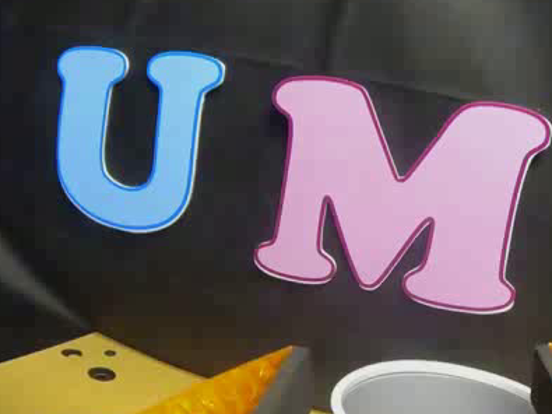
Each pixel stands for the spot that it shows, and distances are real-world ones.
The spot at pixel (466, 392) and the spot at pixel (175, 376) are 22.3 inches apart.
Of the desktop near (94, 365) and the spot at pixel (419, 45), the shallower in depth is the spot at pixel (419, 45).
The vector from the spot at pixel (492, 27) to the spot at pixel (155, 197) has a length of 21.8 inches.
